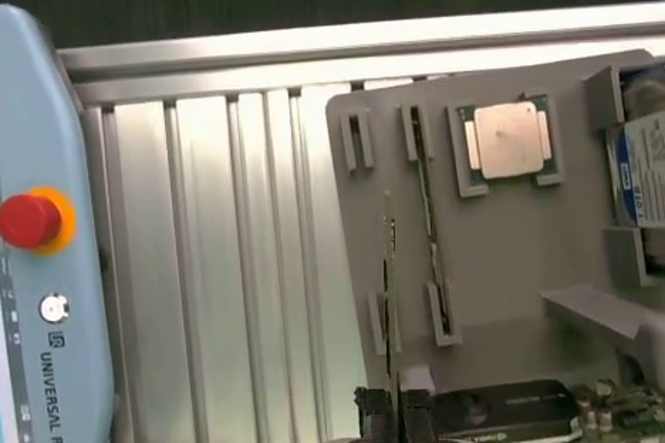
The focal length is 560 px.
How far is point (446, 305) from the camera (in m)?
0.332
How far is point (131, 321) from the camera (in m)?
0.355
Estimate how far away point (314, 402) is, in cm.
35.8
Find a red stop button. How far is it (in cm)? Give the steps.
Location: (29, 219)
Endpoints: (29, 193), (29, 249)
Size in the image = 249 − 193 = 56 px
Actual size ≈ 2.9 cm
Distance from the camera = focal length × actual size / size in the image = 560 × 2.9 / 56 = 29.0 cm
